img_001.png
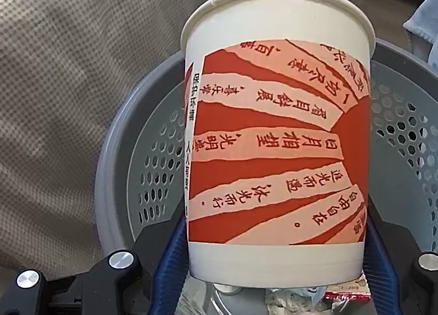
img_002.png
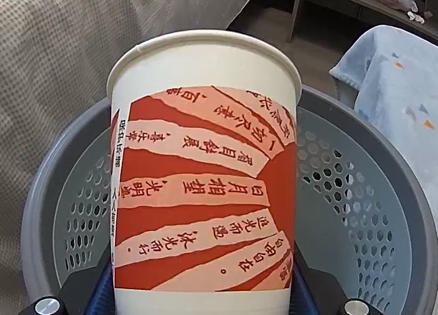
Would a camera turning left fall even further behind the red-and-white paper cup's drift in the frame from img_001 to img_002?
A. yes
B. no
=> B.
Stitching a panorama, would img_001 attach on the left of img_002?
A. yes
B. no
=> A.
